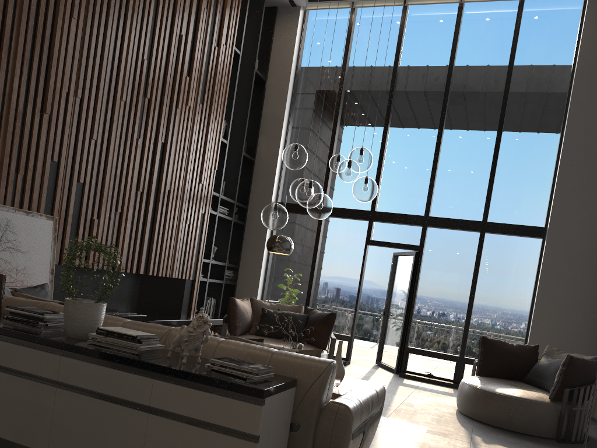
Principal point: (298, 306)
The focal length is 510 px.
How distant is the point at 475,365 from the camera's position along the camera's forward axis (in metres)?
6.41

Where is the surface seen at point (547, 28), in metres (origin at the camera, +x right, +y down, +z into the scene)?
(3.63, -4.06, 7.43)

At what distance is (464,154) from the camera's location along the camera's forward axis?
7818 mm

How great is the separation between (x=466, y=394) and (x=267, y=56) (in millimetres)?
6471

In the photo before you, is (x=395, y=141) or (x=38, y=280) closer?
(x=38, y=280)

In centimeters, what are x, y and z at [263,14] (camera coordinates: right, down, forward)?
(-56, -472, 824)

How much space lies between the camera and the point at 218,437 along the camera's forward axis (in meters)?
2.29

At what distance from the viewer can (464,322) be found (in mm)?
7784

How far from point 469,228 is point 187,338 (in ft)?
20.3

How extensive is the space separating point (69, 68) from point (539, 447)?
565cm

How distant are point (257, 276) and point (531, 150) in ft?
15.2

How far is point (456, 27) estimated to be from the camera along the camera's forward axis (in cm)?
778

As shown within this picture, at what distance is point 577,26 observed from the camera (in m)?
7.30

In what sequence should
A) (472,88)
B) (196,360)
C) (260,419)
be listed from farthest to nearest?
(472,88)
(196,360)
(260,419)

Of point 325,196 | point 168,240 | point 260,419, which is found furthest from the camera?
point 168,240

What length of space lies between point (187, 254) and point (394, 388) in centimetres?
334

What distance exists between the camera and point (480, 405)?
215 inches

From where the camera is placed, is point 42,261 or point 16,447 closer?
point 16,447

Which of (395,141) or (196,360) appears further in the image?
(395,141)

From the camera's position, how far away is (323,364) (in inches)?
102

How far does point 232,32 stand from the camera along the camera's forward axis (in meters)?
7.17

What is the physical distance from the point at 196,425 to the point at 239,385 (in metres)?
0.30

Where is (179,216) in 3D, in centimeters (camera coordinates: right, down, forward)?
(-156, -120, 672)
